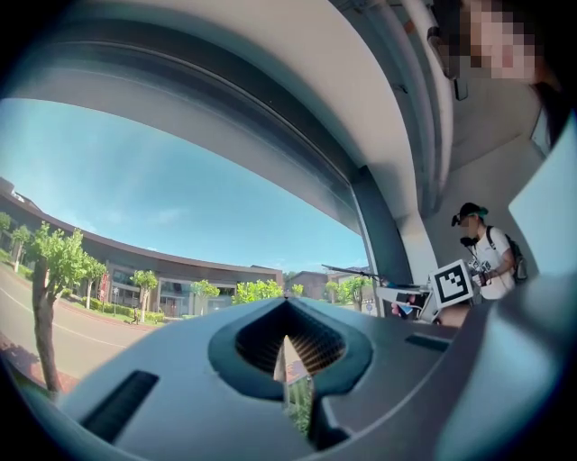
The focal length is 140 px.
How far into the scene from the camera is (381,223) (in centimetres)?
52.7

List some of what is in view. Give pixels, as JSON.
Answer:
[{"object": "person", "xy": [481, 257]}]

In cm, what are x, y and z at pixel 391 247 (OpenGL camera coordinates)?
(44.0, -6.6, -48.0)

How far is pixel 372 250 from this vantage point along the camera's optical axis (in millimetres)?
521

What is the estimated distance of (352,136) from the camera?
473mm

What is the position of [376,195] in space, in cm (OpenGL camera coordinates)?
(43.2, 17.2, -56.8)

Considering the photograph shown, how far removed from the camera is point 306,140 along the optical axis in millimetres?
457

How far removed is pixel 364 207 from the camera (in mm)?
590

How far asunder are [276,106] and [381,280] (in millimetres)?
581

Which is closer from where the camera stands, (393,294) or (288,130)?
(393,294)

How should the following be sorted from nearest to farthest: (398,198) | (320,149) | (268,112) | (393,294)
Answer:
(393,294)
(268,112)
(320,149)
(398,198)

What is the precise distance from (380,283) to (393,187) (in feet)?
2.666

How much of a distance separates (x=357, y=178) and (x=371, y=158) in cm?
13.0

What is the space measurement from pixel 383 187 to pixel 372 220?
404 millimetres

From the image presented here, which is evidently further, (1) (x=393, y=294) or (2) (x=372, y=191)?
(2) (x=372, y=191)

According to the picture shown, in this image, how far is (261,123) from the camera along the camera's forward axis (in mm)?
393

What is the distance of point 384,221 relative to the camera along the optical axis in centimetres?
52.2

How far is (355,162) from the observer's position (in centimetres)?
60.4
